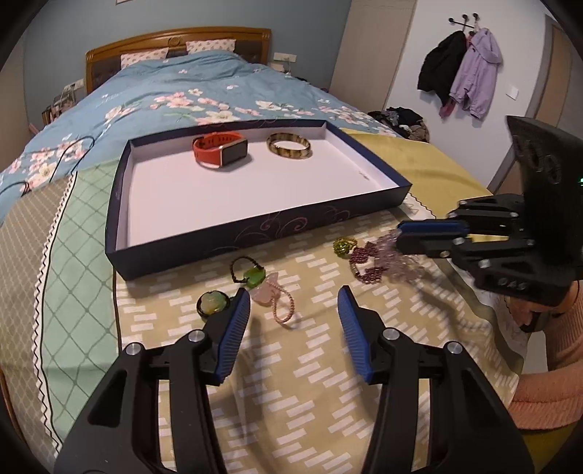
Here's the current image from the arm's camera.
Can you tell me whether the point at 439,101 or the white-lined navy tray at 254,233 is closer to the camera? the white-lined navy tray at 254,233
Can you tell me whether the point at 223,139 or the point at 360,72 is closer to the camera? the point at 223,139
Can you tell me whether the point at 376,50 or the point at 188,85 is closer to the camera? the point at 188,85
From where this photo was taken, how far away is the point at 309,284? 15.6 cm
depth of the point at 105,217 15.6 cm
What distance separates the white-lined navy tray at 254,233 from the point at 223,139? 17.1 cm
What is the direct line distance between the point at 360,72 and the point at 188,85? 184.4 cm
